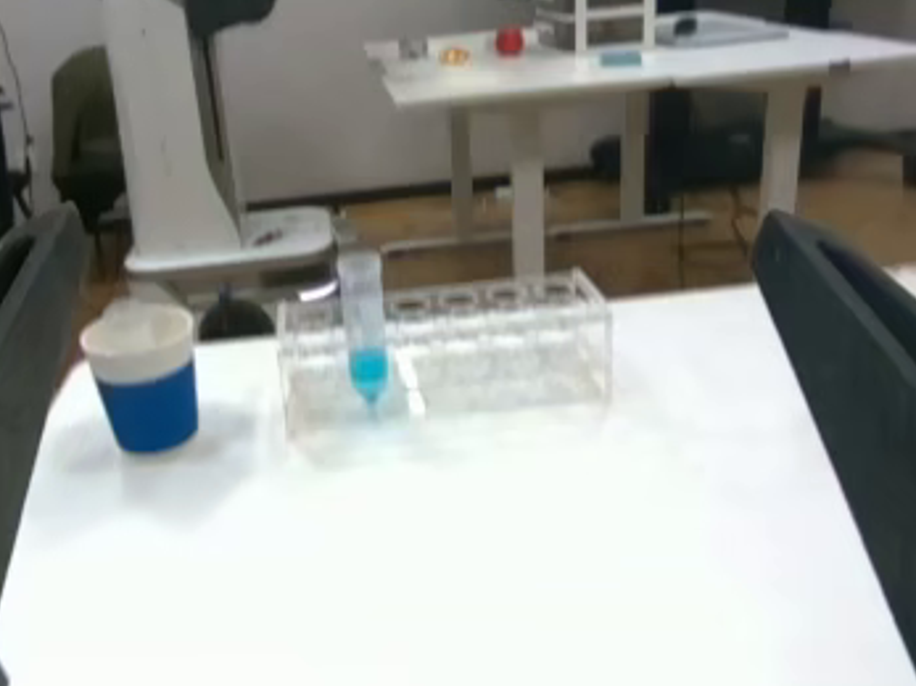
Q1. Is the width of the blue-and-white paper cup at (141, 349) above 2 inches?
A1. yes

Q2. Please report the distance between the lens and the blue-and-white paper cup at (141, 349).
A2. around 0.560 meters

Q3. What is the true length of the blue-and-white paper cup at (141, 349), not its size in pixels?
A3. around 0.106 meters

